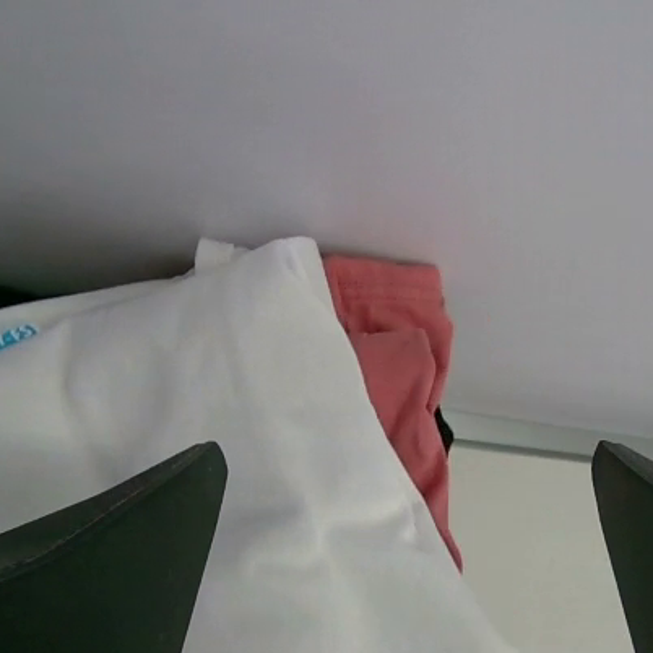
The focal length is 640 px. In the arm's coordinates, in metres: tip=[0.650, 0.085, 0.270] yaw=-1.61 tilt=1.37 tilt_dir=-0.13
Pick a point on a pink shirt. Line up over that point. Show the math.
Pink shirt: at (402, 358)
Where the gripper would land: (308, 533)
Error right in the image: about 0.038 m
Error up in the image: about 0.082 m
Image right, in the arm's axes = (cos(yaw), sin(yaw)) = (cos(-1.61), sin(-1.61)) = (-0.039, -0.999)
Image up, in the arm's axes = (-sin(yaw), cos(yaw)) = (0.999, -0.039)
Move = error right * image right + error up * image up = 0.038 * (-0.039, -0.999) + 0.082 * (0.999, -0.039) = (0.080, -0.041) m
New position = tip + move = (0.650, 0.085) + (0.080, -0.041) = (0.730, 0.044) m
Distance to move = sqrt(0.080^2 + (-0.041)^2) = 0.090 m
Lined up to begin with (within 0.02 m)? 0.090 >= 0.02, so no
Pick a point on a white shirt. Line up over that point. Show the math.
White shirt: at (280, 488)
Where the gripper would land: (308, 533)
Error right in the image: about -0.011 m
Error up in the image: about 0.015 m
Image right, in the arm's axes = (cos(yaw), sin(yaw)) = (cos(-1.61), sin(-1.61)) = (-0.039, -0.999)
Image up, in the arm's axes = (-sin(yaw), cos(yaw)) = (0.999, -0.039)
Move = error right * image right + error up * image up = -0.011 * (-0.039, -0.999) + 0.015 * (0.999, -0.039) = (0.015, 0.010) m
New position = tip + move = (0.650, 0.085) + (0.015, 0.010) = (0.665, 0.095) m
Distance to move = sqrt(0.015^2 + 0.010^2) = 0.018 m
Lined up to begin with (within 0.02 m)? 0.018 < 0.02, so yes
